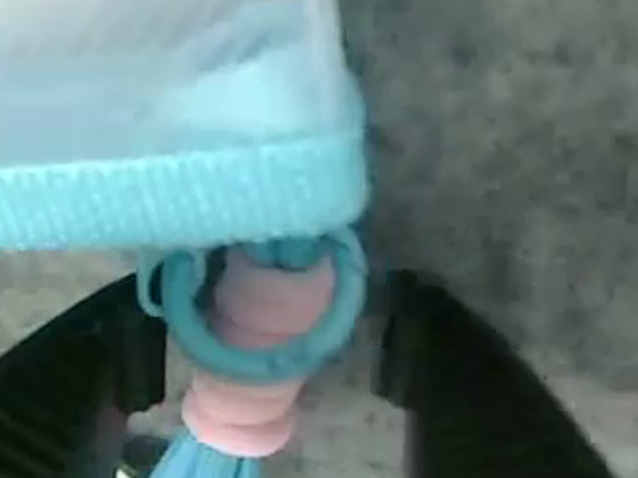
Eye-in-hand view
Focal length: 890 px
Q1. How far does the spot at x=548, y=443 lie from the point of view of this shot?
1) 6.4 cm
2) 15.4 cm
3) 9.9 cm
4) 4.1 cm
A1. 3

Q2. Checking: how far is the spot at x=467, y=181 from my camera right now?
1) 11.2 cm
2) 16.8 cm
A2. 1

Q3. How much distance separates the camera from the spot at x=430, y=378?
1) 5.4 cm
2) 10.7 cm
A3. 2

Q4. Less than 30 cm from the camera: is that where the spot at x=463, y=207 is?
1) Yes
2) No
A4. 1

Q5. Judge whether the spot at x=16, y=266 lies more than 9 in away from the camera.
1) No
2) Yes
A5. 1

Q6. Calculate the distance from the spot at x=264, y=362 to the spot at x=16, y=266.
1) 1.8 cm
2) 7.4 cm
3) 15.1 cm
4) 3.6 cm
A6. 4

